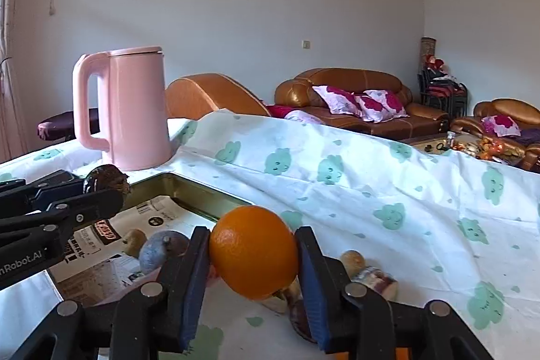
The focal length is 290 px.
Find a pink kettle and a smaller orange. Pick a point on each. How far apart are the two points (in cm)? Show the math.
Pink kettle: at (134, 132), depth ≈ 46.7 cm
Smaller orange: at (253, 253), depth ≈ 10.1 cm
Offset in the image plane ≈ 21.8 cm
Depth offset = 46.7 - 10.1 = 36.6 cm
Straight-line distance = sqrt(offset in the image plane^2 + depth offset^2) = sqrt(21.8^2 + 36.6^2) = 42.6 cm
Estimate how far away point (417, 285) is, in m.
0.220
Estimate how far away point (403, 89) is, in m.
3.380
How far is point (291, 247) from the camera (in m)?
0.104
